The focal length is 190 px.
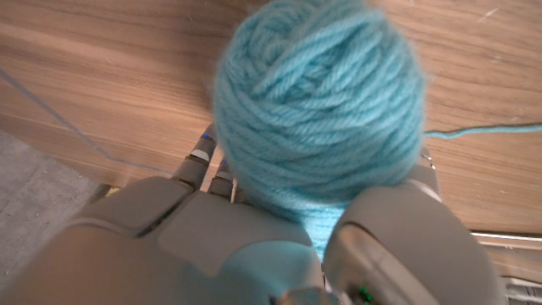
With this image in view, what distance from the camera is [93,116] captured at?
0.856 ft

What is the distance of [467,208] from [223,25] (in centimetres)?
37.4

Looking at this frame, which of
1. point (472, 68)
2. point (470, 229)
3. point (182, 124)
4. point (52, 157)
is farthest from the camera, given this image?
point (52, 157)

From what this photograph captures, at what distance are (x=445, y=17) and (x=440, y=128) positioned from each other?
9.2 cm

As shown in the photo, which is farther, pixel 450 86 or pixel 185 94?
pixel 185 94

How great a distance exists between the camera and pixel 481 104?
0.447 feet

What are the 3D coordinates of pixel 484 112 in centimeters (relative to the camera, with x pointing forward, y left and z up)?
(14.0, -15.7, 3.2)

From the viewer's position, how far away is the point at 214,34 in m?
0.133

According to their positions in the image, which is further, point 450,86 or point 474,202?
point 474,202

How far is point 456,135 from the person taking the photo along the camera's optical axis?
163 mm

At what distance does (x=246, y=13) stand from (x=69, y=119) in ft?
1.094

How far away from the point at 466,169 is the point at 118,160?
564 millimetres

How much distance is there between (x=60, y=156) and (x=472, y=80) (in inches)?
28.25

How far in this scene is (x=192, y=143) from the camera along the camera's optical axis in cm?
26.8

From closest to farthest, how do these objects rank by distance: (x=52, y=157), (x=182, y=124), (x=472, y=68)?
(x=472, y=68) < (x=182, y=124) < (x=52, y=157)

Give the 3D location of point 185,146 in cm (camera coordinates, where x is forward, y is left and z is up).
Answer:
(28.2, 13.4, 1.7)

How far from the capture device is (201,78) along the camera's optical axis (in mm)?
167

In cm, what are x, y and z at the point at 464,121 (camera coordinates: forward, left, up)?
(15.0, -15.2, 2.8)

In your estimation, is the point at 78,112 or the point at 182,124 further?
the point at 78,112

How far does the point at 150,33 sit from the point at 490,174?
1.127 feet

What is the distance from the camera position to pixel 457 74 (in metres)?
0.122

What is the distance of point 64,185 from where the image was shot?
1.718ft

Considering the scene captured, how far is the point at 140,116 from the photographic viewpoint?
0.781ft
